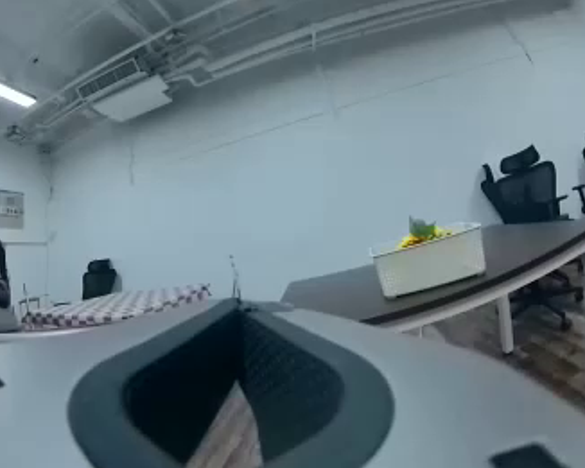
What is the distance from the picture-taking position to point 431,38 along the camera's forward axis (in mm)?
2381

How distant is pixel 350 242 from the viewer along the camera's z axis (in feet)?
8.554

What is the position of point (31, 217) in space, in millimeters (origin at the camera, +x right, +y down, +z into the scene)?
(-3746, -7, 2874)

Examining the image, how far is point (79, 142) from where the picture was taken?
3125 mm

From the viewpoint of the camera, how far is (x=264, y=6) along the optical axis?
6.706 feet

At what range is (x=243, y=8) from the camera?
2117mm

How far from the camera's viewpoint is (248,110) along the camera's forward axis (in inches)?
106.94

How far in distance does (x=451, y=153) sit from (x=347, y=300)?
2.181m

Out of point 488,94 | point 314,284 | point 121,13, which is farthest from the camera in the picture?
point 488,94

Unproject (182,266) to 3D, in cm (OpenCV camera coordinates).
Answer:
(-119.6, 39.3, 287.1)

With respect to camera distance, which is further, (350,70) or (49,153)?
(49,153)

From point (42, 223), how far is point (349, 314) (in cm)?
446.8

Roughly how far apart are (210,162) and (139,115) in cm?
135.7

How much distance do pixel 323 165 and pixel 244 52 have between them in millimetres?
1337

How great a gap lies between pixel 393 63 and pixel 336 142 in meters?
1.091

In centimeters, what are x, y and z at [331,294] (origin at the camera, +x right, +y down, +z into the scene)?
(15.2, 24.0, 110.0)

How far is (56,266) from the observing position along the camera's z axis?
3196 millimetres

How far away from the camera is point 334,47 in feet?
8.343

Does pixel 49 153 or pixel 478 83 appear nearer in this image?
pixel 478 83

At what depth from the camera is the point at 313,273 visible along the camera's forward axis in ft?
8.778

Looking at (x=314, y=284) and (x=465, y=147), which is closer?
(x=314, y=284)

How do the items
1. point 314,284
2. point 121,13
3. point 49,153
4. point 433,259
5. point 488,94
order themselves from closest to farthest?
point 433,259 → point 314,284 → point 121,13 → point 488,94 → point 49,153

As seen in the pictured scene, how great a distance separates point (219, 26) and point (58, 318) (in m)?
2.880
